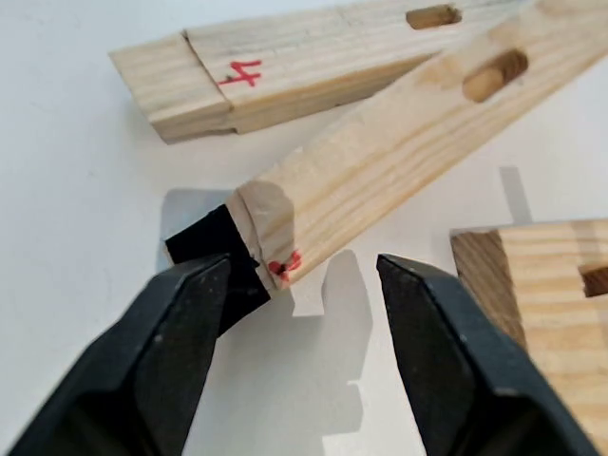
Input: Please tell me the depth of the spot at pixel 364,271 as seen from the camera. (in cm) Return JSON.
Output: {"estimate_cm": 12.3}
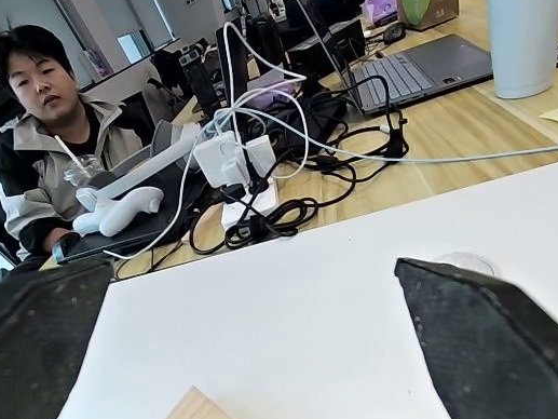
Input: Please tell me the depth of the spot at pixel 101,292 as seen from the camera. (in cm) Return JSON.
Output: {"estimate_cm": 8.2}
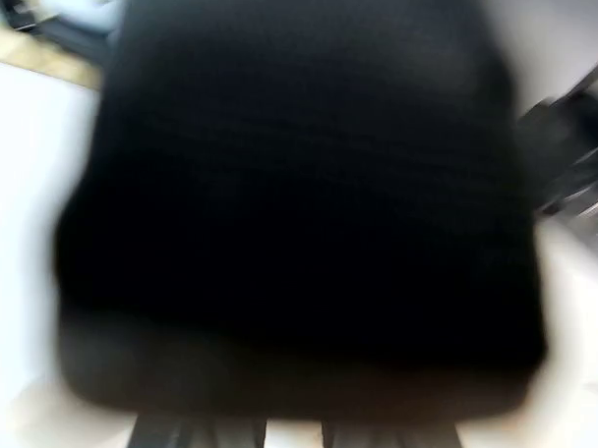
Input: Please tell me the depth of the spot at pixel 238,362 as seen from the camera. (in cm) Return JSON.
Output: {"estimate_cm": 6.6}
